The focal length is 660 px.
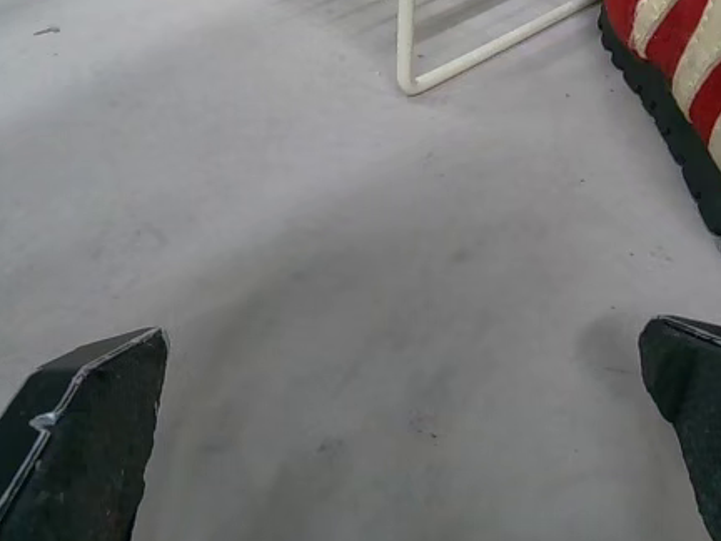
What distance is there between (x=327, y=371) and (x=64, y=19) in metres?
0.171

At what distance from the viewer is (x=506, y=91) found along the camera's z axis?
17.3cm

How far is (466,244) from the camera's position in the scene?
13.3 centimetres

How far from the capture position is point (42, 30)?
0.210m

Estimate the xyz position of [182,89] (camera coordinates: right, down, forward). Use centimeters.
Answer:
(-4.9, -5.0, 17.9)

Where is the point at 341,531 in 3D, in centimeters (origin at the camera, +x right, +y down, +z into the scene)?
(-0.3, 3.9, 9.6)

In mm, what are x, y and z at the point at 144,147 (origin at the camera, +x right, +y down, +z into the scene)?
(-54, -30, 162)

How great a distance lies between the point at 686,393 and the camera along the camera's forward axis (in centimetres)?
9.3

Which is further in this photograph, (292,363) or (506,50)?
(506,50)

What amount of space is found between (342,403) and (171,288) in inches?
1.71

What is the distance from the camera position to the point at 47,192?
0.500 feet

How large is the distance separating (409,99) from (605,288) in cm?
7.5

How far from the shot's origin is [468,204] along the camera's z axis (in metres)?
0.141

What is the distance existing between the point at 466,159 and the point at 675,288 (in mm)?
53

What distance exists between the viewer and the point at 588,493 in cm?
9.7

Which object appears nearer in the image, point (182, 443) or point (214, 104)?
point (182, 443)

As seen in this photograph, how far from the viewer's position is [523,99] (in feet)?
0.559

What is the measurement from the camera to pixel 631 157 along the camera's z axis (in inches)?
5.99

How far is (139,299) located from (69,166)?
53mm

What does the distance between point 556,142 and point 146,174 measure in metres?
0.098

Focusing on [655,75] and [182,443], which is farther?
[655,75]
